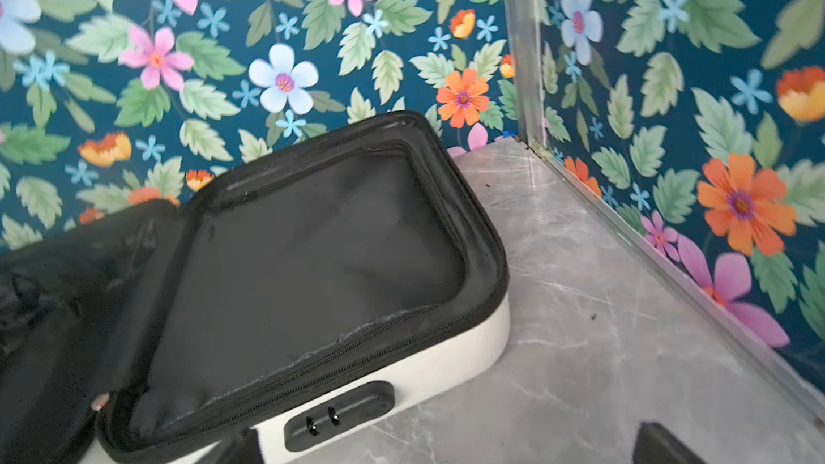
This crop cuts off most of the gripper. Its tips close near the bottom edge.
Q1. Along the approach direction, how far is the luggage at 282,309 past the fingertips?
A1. 8.2 inches or so.

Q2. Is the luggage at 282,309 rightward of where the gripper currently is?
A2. No.

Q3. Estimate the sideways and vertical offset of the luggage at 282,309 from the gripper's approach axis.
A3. It's 5.5 inches to the left and 4.9 inches down in the gripper's frame.

